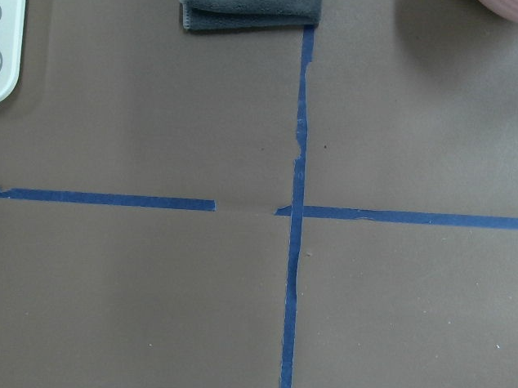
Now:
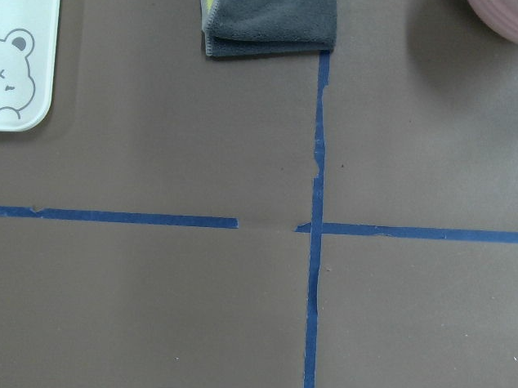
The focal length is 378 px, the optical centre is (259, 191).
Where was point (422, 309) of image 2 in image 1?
[405, 296]
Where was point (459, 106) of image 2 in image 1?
[447, 86]
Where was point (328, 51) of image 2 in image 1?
[312, 26]
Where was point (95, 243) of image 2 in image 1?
[65, 224]
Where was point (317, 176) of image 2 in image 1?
[298, 157]
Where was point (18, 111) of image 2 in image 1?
out of view
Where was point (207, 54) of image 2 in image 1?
[185, 27]
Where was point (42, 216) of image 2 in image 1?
[9, 197]
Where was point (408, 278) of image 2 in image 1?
[390, 263]
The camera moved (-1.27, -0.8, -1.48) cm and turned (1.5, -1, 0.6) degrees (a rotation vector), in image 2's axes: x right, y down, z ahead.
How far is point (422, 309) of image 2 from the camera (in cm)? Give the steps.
Match in image 1: (405, 296)
Lens distortion: small
With the camera's turn undone = (405, 296) rotated by (-1.5, 1, -0.6) degrees = (415, 306)
Shift in x = 415 - 422 = -7 px, too small to triangulate
Depth by eye: about 33.3 cm
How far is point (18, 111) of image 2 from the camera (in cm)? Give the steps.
Match in image 1: out of view, so can't triangulate
Depth by eye: about 36.5 cm
